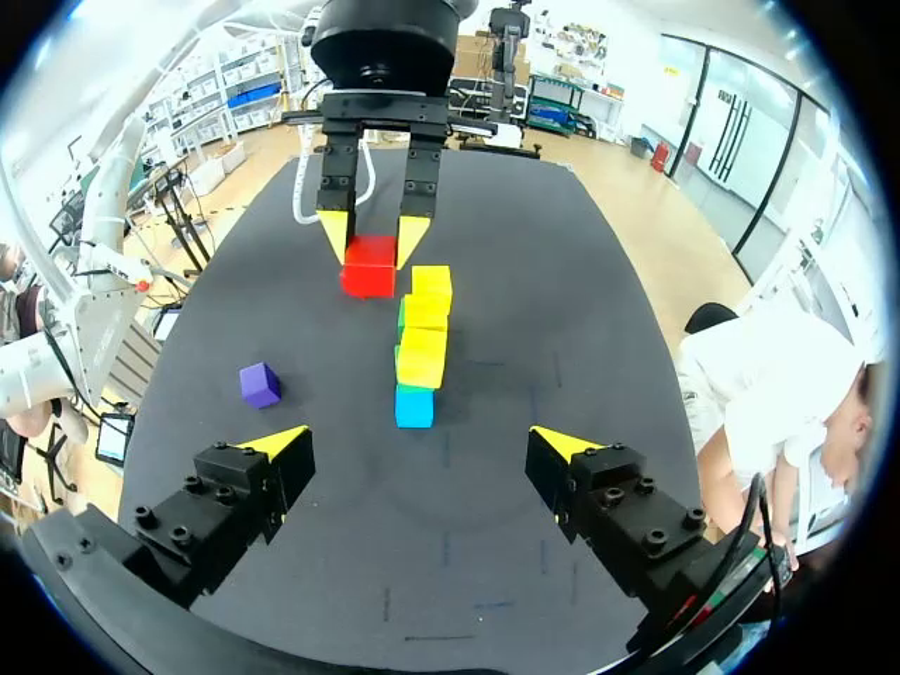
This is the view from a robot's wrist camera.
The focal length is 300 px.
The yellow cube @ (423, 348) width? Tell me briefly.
Somewhere near 1.2 inches.
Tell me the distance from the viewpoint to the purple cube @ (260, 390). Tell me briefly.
About 9.1 inches from the camera.
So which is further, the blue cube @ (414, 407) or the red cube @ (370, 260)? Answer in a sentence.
The farther one is the blue cube.
